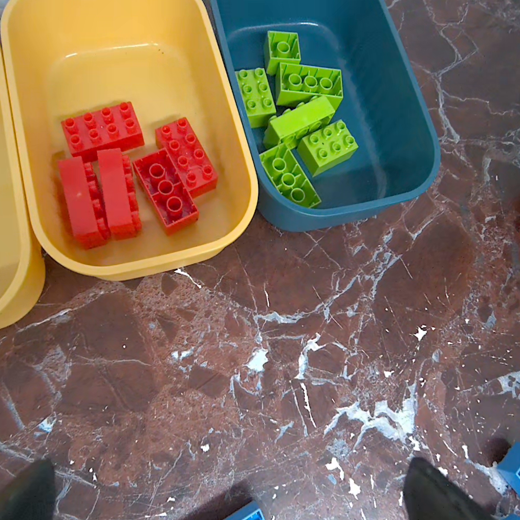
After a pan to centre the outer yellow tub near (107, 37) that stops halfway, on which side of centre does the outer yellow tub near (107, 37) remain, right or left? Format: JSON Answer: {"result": "left"}
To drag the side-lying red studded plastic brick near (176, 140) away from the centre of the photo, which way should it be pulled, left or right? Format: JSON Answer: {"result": "left"}
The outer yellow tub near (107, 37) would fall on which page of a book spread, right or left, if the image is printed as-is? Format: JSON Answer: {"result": "left"}
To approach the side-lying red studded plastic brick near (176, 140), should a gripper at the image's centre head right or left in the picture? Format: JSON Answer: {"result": "left"}
